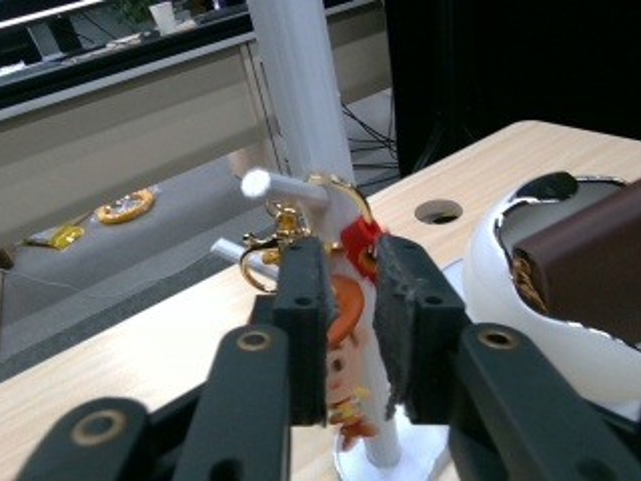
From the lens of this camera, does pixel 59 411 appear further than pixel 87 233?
No

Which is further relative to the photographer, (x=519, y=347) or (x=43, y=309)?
(x=43, y=309)

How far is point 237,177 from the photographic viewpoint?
7.583 feet

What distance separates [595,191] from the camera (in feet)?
0.798

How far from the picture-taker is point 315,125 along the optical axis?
12.9cm

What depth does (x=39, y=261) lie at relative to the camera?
1.961 meters

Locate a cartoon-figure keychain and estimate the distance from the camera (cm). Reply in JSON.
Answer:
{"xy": [349, 301], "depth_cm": 14.5}

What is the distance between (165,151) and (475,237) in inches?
54.77

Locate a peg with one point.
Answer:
(285, 185)

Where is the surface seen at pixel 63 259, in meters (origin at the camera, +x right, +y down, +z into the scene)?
(-1.160, 0.085, 1.931)

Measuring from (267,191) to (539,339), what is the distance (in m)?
0.164

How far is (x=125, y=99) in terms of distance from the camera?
1327mm

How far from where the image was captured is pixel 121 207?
2.191m

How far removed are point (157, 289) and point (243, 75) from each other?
2.758 feet

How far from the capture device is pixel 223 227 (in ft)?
6.280

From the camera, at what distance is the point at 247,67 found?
1.498m

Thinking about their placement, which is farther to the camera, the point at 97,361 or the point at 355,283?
the point at 97,361

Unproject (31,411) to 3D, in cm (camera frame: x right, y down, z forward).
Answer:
(-22.9, 13.5, 33.7)

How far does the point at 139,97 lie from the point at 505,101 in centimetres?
113.3
